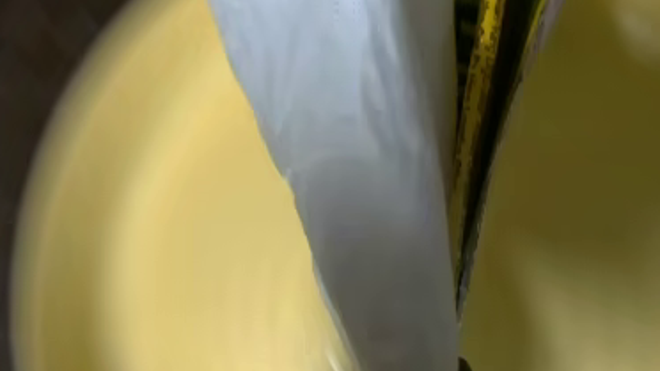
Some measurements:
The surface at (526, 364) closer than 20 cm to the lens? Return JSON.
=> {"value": true}
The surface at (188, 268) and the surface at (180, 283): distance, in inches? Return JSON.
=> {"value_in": 0.2}
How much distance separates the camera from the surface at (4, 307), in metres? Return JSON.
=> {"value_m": 0.181}
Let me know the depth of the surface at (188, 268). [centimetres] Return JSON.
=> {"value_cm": 15.5}
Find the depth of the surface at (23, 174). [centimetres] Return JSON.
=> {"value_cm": 17.8}
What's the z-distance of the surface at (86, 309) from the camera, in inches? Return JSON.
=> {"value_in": 6.2}
